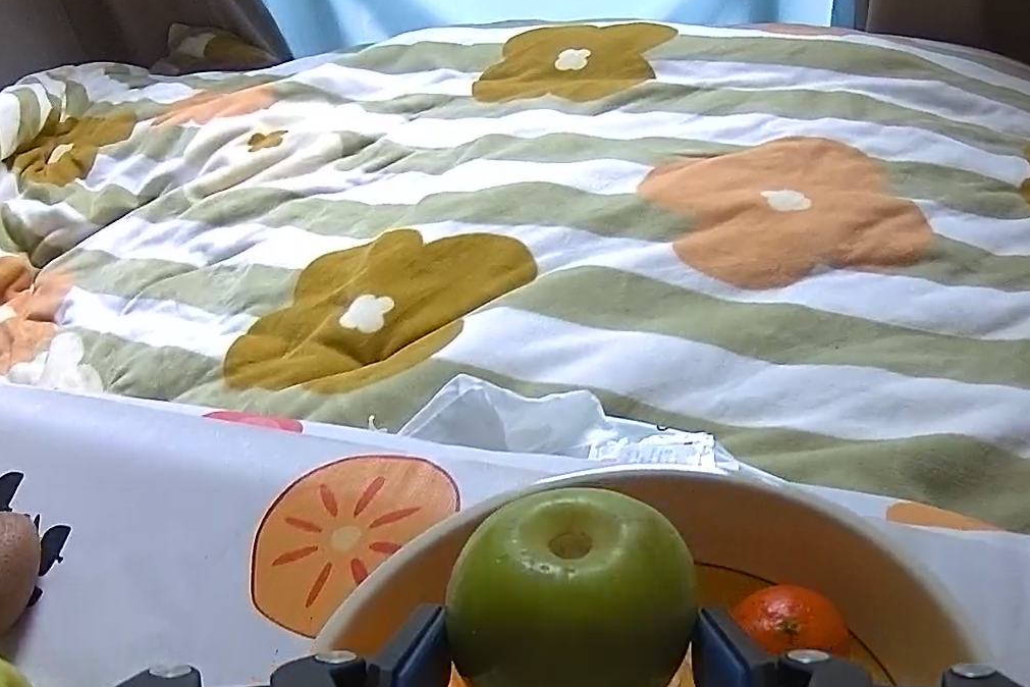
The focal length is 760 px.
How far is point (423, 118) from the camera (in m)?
0.947
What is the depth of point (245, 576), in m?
0.267
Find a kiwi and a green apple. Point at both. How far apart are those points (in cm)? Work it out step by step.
Kiwi: at (3, 544), depth ≈ 25.4 cm
Green apple: at (575, 586), depth ≈ 12.1 cm
Difference in the image plane ≈ 23.9 cm
Depth difference = 25.4 − 12.1 = 13.3 cm
Total distance = √(difference in the image plane² + depth difference²) = √(23.9² + 13.3²) = 27.4 cm
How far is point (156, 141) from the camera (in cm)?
98.9
